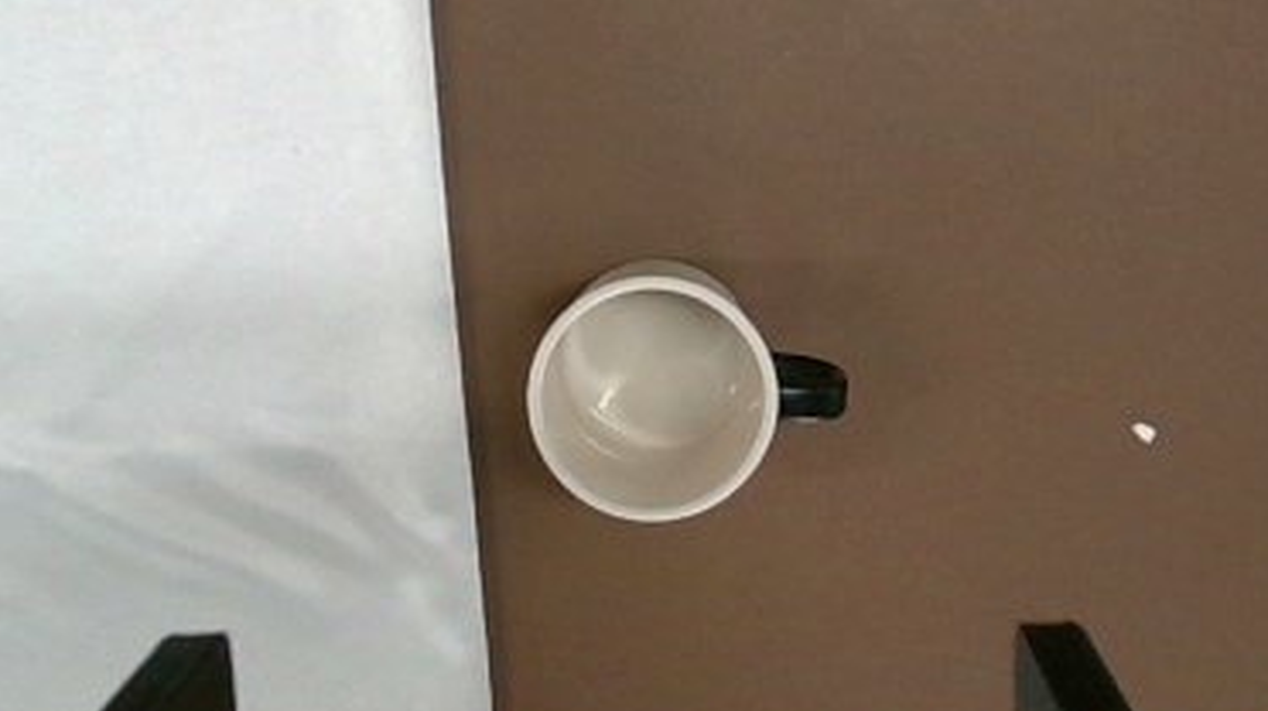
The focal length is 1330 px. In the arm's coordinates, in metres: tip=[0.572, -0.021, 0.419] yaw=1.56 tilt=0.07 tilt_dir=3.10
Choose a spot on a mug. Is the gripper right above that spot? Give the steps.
Mug: at (654, 394)
Where the gripper would land: (677, 286)
Offset right in the picture ≈ -0.012 m
Offset up in the picture ≈ -0.060 m
Picture right, in the arm's axes = (cos(yaw), sin(yaw)) = (cos(1.56), sin(1.56)) = (0.011, 1.000)
Picture up, in the arm's axes = (-sin(yaw), cos(yaw)) = (-1.000, 0.011)
Move = offset right * picture right + offset up * picture up = -0.012 * (0.011, 1.000) + (-0.060) * (-1.000, 0.011) = (0.060, -0.013) m
Target = tip + move = (0.572, -0.021) + (0.060, -0.013) = (0.632, -0.034) m
Distance to move = sqrt(0.060^2 + (-0.013)^2) = 0.061 m
Lined up (within 0.02 m)? 0.061 >= 0.02, so no
